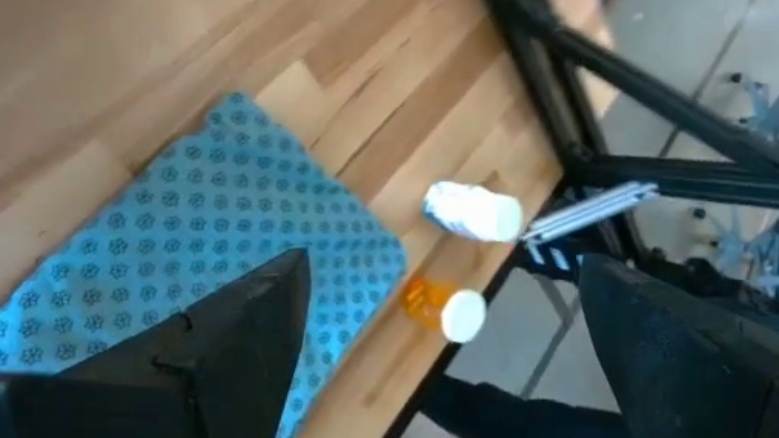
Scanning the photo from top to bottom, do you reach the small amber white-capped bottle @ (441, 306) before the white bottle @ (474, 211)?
no
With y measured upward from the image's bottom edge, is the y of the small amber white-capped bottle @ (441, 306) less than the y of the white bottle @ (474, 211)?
yes
